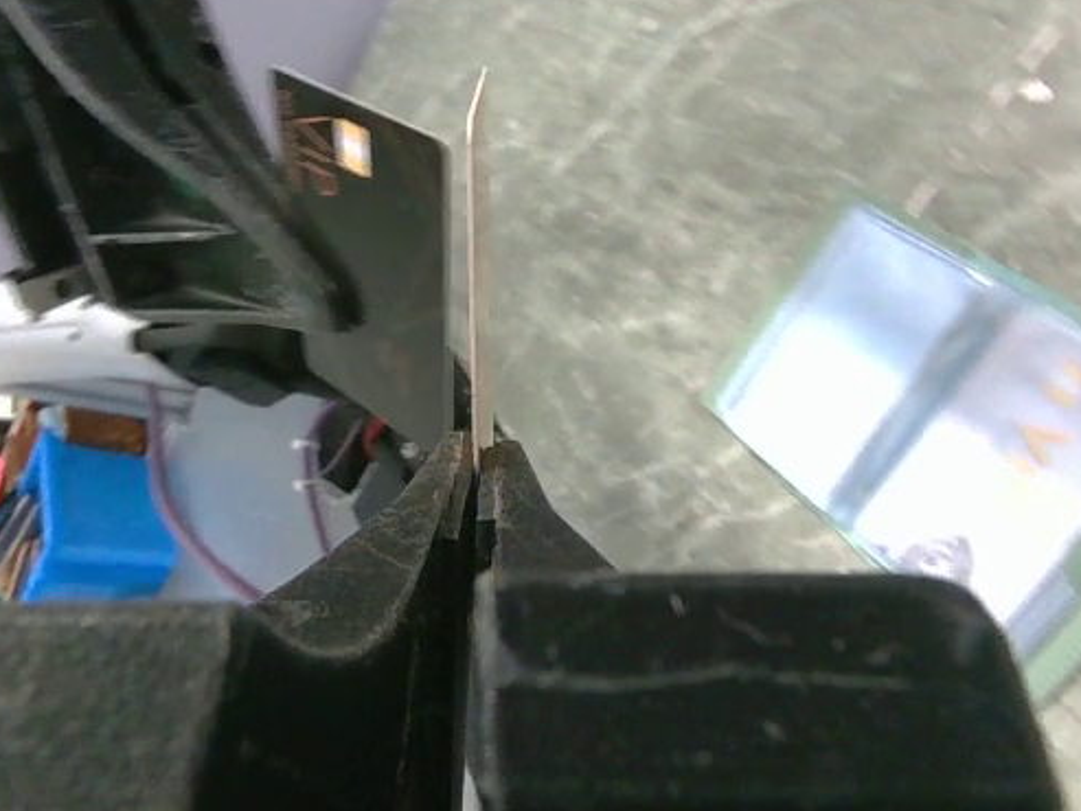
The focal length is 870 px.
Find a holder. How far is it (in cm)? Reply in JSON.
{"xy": [985, 400], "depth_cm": 27.4}
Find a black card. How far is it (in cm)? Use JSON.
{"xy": [376, 246], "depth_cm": 19.0}
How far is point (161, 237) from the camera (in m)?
0.226
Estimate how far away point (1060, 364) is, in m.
0.260
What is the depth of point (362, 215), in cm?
18.8
